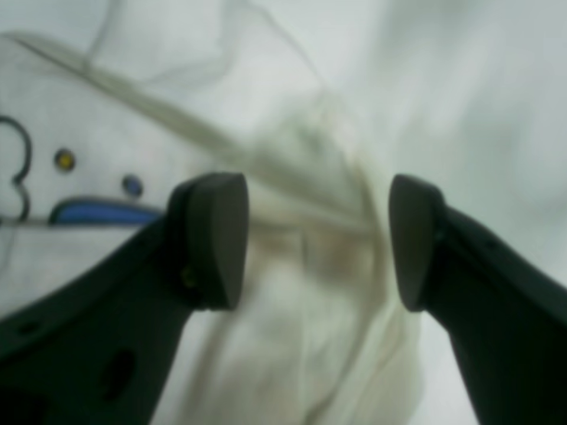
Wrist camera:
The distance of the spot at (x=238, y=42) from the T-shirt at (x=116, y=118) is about 8 cm.
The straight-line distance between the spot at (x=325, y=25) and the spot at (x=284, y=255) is 13 cm.
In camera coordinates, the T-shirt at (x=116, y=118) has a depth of 20 cm.
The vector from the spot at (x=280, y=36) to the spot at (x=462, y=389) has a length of 22 cm.
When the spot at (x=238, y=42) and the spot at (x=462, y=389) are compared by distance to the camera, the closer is the spot at (x=462, y=389).
